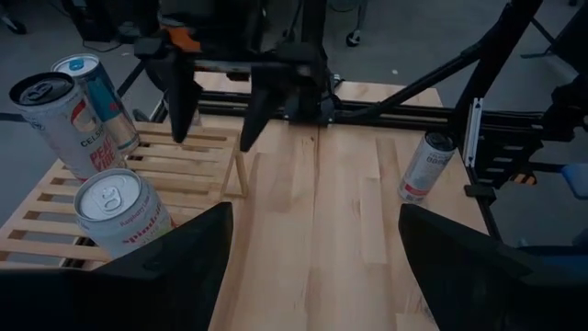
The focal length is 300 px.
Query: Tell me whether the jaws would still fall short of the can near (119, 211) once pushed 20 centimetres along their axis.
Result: no
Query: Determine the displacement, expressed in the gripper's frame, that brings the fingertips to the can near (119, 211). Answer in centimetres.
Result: 16 centimetres left, then 6 centimetres down, then 12 centimetres forward
